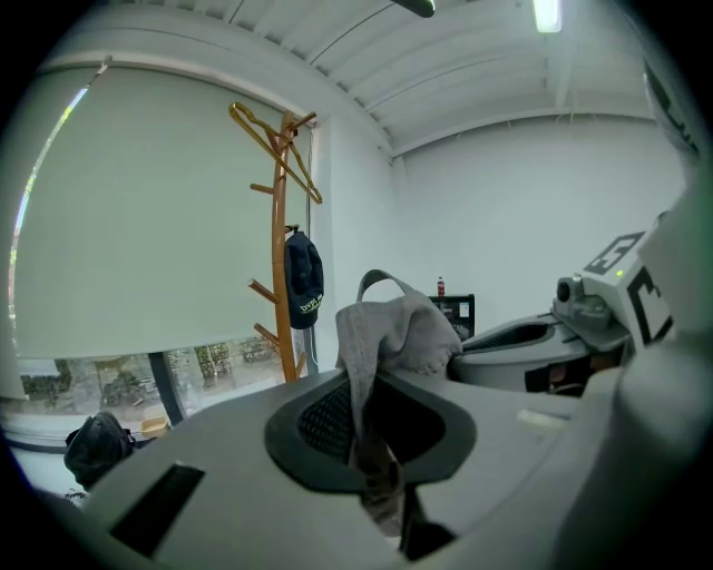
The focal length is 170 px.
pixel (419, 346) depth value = 12.3 centimetres
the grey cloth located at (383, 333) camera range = 11.3 centimetres
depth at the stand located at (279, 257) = 36.9 centimetres
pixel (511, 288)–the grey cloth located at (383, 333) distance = 176.0 centimetres
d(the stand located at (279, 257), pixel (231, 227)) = 64.9 centimetres
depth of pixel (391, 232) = 166.8 centimetres
